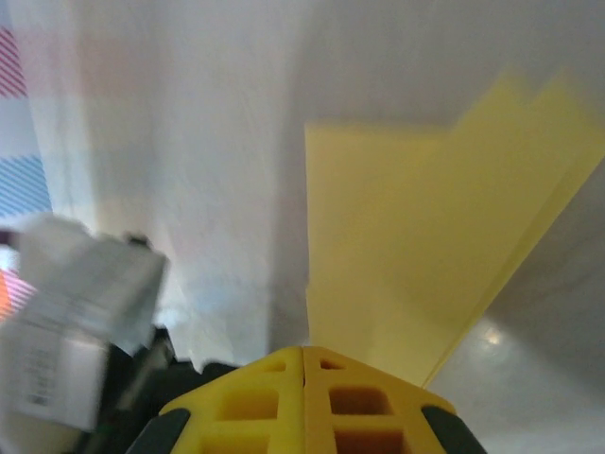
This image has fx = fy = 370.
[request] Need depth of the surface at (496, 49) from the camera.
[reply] Approximately 8.0 centimetres.
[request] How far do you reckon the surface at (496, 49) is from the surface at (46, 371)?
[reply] Looks like 14.2 centimetres.
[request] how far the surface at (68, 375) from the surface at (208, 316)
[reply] It comes to 11.7 centimetres.
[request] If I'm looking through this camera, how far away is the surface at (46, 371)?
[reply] Around 10.5 centimetres.
